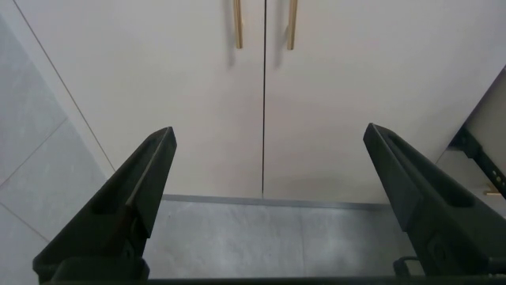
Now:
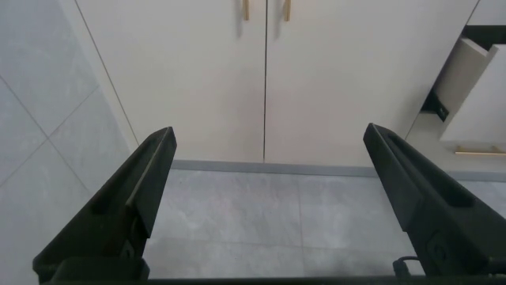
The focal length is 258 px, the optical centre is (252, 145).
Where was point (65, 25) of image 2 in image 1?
[13, 53]
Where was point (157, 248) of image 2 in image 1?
out of view
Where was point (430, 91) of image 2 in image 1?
[462, 125]
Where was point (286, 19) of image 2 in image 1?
[290, 47]
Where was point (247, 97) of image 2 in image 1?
[242, 132]
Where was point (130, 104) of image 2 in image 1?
[105, 138]
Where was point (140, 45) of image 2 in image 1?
[110, 75]
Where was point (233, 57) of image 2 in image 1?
[224, 88]
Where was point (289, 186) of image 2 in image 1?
[291, 221]
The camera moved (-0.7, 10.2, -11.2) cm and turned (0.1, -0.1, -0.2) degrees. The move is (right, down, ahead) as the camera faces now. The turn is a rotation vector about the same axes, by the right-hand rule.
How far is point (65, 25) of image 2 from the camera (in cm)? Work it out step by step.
Match in image 1: (13, 53)
Lens distortion: small
Corrected for the turn = (13, 53) rotated by (-0.1, 0.1, 0.2) degrees = (14, 53)
Shift in x = 14 - 65 = -51 px
Pixels from centre = 14 - 252 = -238 px
Depth = (focal length * move right - pixels from centre * move ahead) / shift = (258 * (-0.7) - (-238) * (-11.2)) / (-51) = (-180.6 - 2665.6) / (-51) = -2846.2 / (-51) = 55.8 cm
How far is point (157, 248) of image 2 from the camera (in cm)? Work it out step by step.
Match in image 1: out of view, so can't triangulate
Depth by eye: about 81.9 cm
